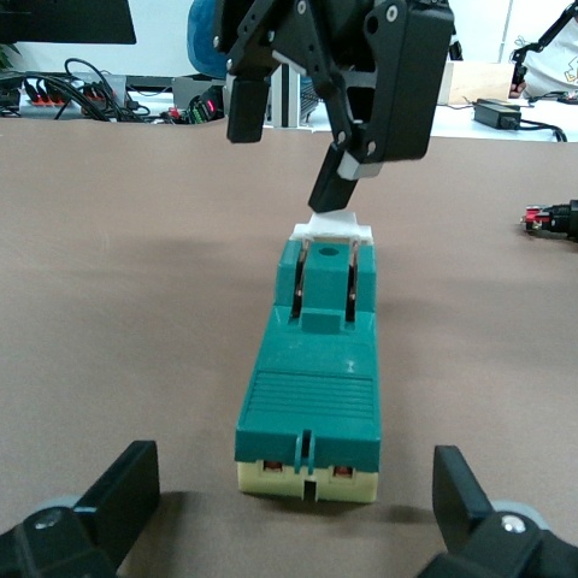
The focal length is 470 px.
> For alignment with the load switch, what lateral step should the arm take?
Right 0.5cm.
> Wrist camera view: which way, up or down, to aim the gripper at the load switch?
Up.
